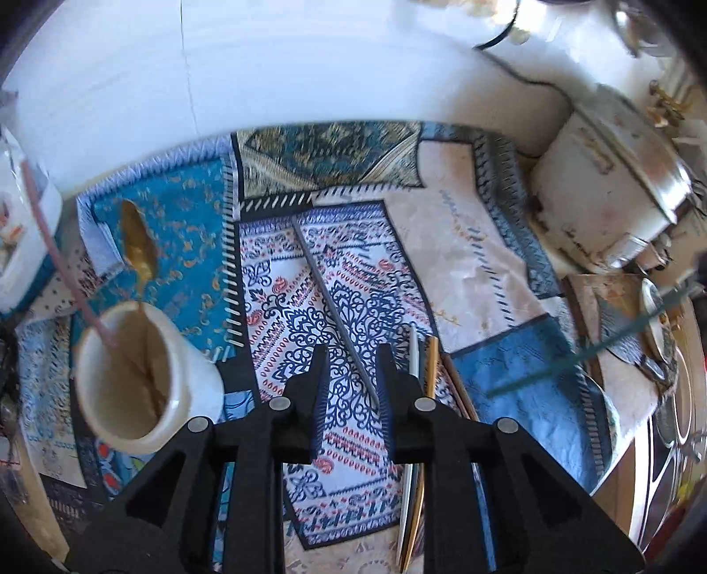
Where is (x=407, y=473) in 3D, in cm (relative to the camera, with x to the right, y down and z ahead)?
(4.5, 15.9, 18.5)

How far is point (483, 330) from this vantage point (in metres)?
0.262

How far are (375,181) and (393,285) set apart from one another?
0.487ft

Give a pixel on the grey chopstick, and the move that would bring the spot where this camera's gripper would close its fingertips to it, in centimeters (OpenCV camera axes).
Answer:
(330, 302), offset (-2.1, -1.9, 11.5)

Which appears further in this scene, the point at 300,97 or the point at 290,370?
the point at 300,97

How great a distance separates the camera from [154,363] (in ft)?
0.434

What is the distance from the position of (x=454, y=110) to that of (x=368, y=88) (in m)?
0.130

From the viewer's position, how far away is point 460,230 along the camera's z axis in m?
0.312

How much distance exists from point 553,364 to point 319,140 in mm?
398

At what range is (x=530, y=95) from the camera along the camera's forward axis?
0.901 feet

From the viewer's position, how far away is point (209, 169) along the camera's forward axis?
0.923ft

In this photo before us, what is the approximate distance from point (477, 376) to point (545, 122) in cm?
43.8

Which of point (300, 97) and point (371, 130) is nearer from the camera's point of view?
point (300, 97)

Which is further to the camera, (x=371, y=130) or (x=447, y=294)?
(x=371, y=130)

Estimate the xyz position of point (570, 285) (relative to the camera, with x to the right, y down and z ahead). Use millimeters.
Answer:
(316, 2, 304)

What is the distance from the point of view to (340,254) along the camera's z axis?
270 millimetres

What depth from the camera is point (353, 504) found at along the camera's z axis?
0.168m

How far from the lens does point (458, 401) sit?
220mm
